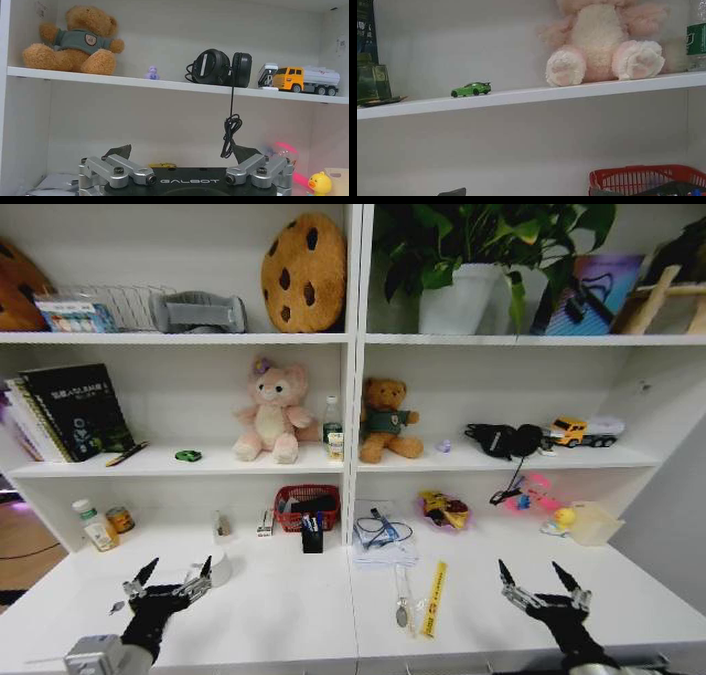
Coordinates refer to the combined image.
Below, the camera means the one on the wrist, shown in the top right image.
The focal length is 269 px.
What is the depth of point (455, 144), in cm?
73.3
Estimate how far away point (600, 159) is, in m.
0.700
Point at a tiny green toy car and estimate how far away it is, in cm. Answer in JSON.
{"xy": [471, 88], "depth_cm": 50.6}
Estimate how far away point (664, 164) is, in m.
0.674
